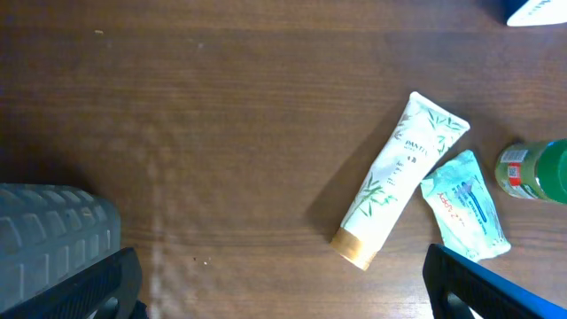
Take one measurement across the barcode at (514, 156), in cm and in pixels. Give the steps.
Physical span ≈ 2.7 cm
Edges: (501, 156), (524, 156)
Span in the image = 524 - 501 = 23 px
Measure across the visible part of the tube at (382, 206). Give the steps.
Physical span ≈ 20.9 cm
Edges: (351, 261), (441, 108)
Span in the image = √((441 - 351)² + (261 - 108)²) = 178 px
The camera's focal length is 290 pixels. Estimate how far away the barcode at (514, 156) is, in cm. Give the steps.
Distance from the camera = focal length × physical span / span in the image = 290 × 2.7 / 23 = 34.0 cm
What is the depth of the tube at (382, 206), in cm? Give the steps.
Distance from the camera = focal length × physical span / span in the image = 290 × 20.9 / 178 = 34.1 cm
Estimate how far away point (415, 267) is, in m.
0.352
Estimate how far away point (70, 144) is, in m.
0.352
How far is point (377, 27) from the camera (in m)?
0.360
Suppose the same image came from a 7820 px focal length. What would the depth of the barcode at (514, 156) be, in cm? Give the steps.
Distance from the camera = focal length × physical span / span in the image = 7820 × 2.7 / 23 = 918.0 cm
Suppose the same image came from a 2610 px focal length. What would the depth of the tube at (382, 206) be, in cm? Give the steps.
Distance from the camera = focal length × physical span / span in the image = 2610 × 20.9 / 178 = 306.5 cm
